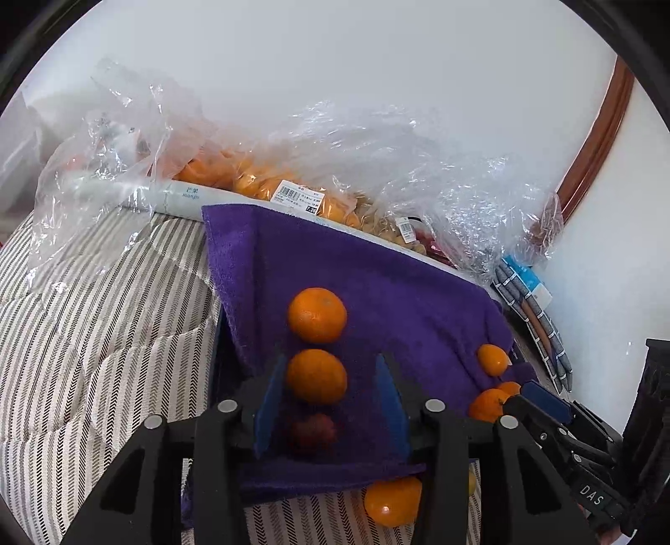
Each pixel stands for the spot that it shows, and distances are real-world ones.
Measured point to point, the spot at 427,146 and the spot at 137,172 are 38.5 cm apart.
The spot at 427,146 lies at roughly 33.9 cm from the camera.
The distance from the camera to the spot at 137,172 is 15.0 cm.
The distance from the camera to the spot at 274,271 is 20.6 cm.
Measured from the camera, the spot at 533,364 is 33.3 cm away.
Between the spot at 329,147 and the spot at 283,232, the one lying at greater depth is the spot at 329,147.
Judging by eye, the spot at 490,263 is 34.2 cm from the camera.
